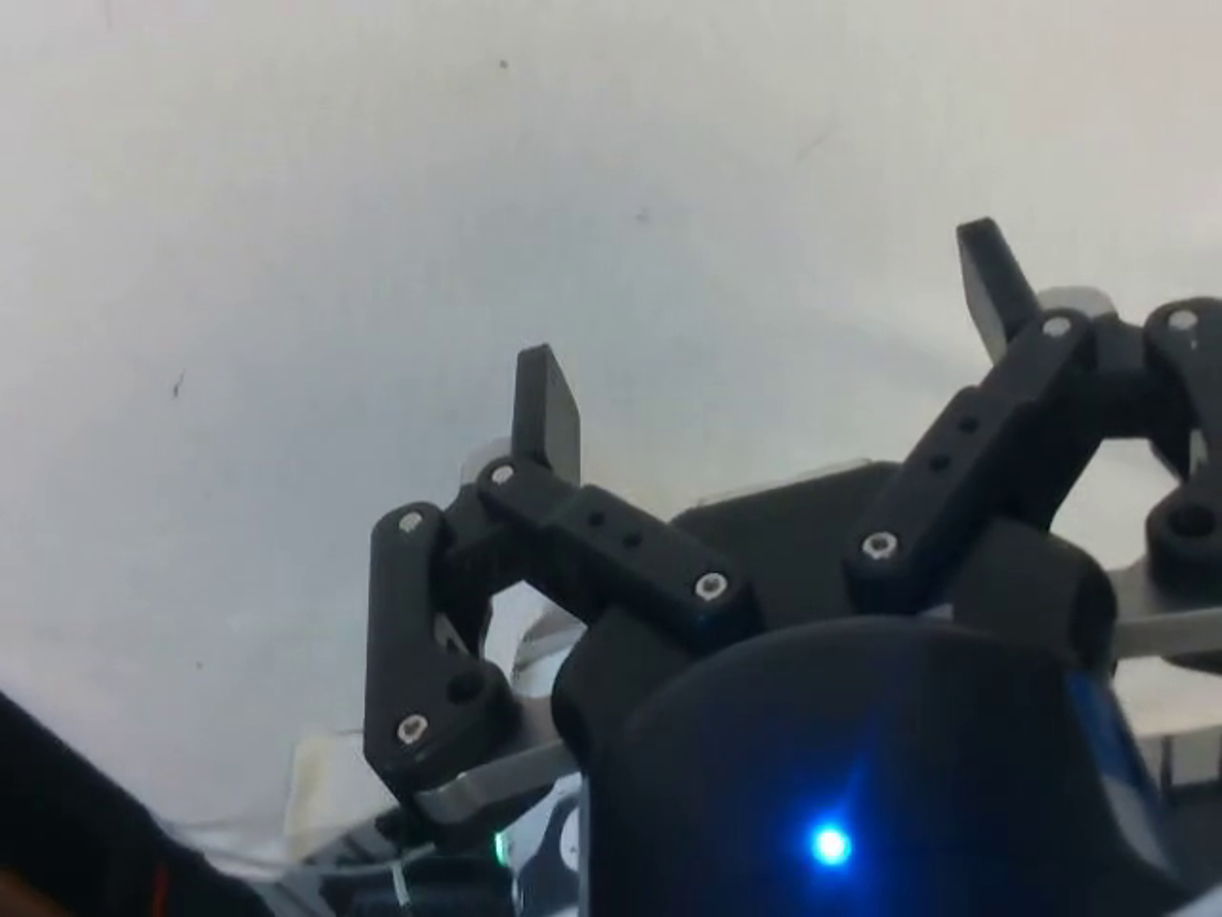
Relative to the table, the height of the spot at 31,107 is 0.0 inches.
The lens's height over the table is 16.3 inches.
